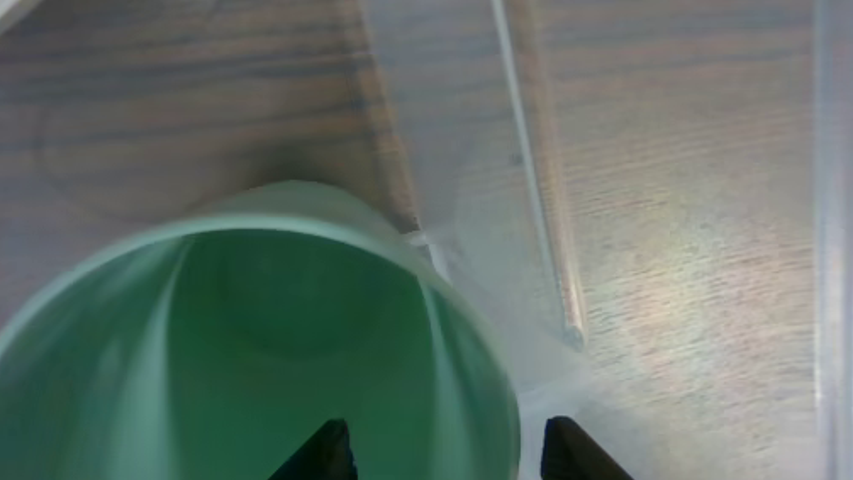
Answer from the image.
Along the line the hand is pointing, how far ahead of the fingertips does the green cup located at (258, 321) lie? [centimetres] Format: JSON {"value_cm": 7}
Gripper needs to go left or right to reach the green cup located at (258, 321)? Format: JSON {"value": "left"}
